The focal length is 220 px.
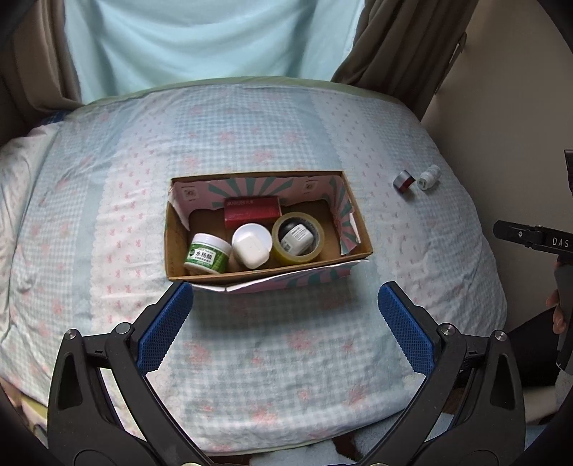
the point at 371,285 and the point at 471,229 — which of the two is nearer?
the point at 371,285

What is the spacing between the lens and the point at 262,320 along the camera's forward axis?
34.9 cm

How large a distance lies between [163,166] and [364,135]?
57.4 cm

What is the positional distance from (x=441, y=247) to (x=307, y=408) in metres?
0.501

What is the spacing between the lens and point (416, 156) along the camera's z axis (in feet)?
2.062

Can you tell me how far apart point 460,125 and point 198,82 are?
109.6cm

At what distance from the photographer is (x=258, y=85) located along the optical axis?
25.55 inches

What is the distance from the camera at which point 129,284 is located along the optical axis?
0.325 meters

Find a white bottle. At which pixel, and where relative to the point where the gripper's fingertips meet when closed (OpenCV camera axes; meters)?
(428, 177), offset (0.412, -0.156, 0.407)

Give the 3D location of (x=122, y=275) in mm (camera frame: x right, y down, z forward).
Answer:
(-317, 108, 329)

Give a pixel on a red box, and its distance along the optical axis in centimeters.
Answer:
(251,212), 39.9 centimeters

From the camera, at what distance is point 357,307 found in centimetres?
38.7

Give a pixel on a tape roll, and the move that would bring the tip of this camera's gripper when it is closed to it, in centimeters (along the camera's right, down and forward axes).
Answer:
(297, 234), offset (1.9, -1.0, 25.0)

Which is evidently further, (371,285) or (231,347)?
(371,285)

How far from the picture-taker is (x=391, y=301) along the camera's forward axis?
9.5cm

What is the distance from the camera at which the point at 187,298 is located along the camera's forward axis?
103 millimetres

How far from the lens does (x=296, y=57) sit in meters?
0.823

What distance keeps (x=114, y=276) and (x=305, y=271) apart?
1.202 ft

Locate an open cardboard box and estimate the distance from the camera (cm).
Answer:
(358, 229), 36.5 cm

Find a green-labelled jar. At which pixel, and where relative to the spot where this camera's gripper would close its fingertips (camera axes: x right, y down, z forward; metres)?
[208,253], offset (-0.119, 0.017, 0.189)

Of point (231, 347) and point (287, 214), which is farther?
point (287, 214)

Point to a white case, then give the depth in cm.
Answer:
[251,246], 34.9 cm

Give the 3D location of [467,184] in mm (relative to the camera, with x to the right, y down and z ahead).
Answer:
(803, -157, 726)
